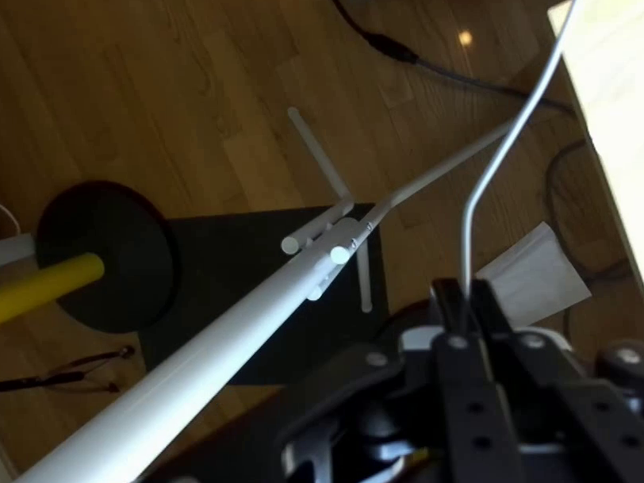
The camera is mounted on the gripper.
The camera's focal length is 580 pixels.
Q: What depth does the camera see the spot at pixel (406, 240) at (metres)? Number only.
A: 1.150
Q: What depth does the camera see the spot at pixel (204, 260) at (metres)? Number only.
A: 1.261
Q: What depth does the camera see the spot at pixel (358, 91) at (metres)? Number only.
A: 1.079
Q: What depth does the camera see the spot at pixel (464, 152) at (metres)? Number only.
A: 0.930
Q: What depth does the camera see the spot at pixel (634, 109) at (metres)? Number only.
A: 0.308
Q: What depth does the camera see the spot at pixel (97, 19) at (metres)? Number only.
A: 1.195
